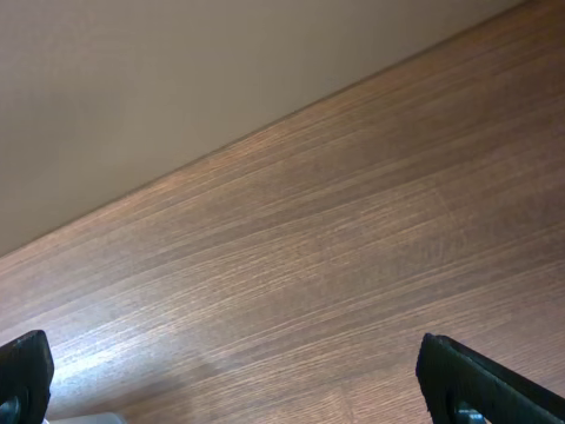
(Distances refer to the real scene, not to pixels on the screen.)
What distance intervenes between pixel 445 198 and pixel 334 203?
108 mm

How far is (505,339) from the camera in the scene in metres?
0.354

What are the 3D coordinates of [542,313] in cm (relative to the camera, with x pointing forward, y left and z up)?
(35.6, -22.6, -8.9)

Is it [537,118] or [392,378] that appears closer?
[392,378]

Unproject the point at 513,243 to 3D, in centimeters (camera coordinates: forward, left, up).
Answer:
(37.7, -21.4, -2.9)

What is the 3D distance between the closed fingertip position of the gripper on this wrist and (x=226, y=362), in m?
0.315

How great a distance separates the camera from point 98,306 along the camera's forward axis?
16.55 inches

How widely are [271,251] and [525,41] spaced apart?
1.164ft

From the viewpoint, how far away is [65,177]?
0.379m

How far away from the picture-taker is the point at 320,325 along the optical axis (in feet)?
1.248

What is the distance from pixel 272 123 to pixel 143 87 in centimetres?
17.2

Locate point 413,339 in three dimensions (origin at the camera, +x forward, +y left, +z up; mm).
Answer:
(365, -120, -118)

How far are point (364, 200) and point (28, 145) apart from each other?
330 millimetres

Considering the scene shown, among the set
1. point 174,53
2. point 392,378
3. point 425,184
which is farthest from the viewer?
point 425,184

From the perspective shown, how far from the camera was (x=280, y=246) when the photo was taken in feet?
1.347

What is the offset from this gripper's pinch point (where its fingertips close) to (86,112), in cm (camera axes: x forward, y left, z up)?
(22.2, 16.1, 12.1)

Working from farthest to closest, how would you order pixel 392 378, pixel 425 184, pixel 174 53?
1. pixel 425 184
2. pixel 392 378
3. pixel 174 53

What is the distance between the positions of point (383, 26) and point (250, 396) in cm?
38.5

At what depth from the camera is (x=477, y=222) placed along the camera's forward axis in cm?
38.8

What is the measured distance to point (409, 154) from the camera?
0.419m

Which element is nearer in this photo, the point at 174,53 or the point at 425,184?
the point at 174,53

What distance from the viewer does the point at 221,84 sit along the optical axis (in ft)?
1.178

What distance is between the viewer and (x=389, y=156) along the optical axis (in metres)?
0.422

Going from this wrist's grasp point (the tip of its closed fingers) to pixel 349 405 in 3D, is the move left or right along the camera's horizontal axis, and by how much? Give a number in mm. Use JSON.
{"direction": "right", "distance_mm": 70}

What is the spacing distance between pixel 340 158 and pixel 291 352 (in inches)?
8.34

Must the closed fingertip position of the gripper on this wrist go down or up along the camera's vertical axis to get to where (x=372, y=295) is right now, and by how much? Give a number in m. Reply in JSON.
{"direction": "down", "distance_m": 0.046}

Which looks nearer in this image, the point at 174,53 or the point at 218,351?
the point at 174,53
